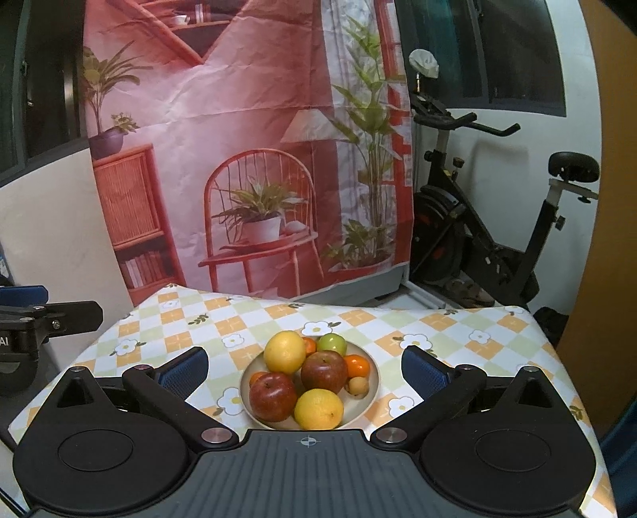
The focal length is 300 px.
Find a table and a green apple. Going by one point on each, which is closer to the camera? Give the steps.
Table: pixel (446, 331), depth ≈ 48.8 cm
Green apple: pixel (331, 344), depth ≈ 43.2 cm
Depths: 43.2 < 48.8
Closer: green apple
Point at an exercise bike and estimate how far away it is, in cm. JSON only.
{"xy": [466, 211], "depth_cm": 113.7}
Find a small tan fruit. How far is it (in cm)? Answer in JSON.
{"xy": [357, 385], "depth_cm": 37.7}
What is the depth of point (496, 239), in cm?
125.4
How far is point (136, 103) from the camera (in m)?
0.688
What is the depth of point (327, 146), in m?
1.025
